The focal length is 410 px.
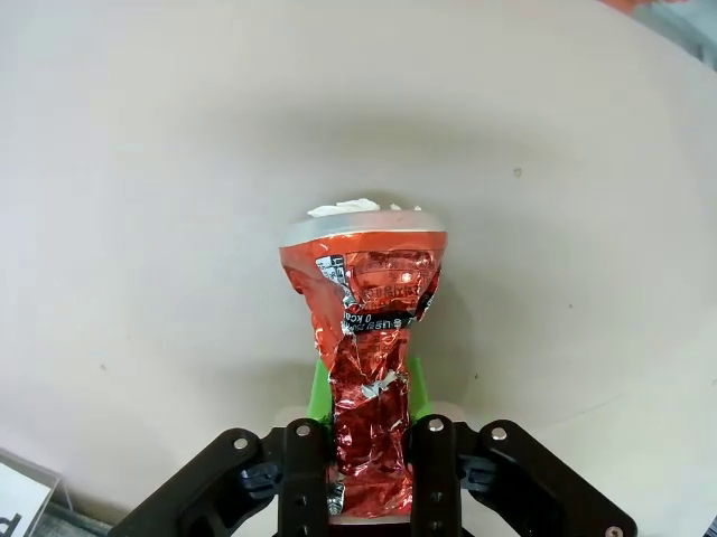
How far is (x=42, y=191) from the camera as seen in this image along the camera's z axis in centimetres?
14.2

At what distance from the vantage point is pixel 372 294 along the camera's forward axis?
108mm

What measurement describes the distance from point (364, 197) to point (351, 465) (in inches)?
3.69

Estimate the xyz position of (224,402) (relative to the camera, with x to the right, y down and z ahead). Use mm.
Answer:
(-58, 54, 162)

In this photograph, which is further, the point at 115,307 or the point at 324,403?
the point at 115,307

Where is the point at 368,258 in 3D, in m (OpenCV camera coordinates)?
(0.002, -0.004, 0.107)

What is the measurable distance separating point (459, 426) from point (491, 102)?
0.119 metres

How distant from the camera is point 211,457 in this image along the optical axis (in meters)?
0.094

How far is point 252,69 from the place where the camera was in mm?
138

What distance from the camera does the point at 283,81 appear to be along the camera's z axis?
5.50 inches

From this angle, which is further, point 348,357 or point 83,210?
point 83,210

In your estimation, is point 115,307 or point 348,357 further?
point 115,307

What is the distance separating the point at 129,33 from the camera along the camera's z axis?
131 mm

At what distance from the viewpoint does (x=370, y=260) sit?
10.7 cm

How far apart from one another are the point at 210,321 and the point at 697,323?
0.804 ft

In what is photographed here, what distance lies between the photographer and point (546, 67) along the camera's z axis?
0.141 m

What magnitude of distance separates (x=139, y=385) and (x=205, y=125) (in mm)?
116

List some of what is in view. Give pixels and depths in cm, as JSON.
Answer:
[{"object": "crushed red can", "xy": [369, 337], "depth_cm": 11.2}]
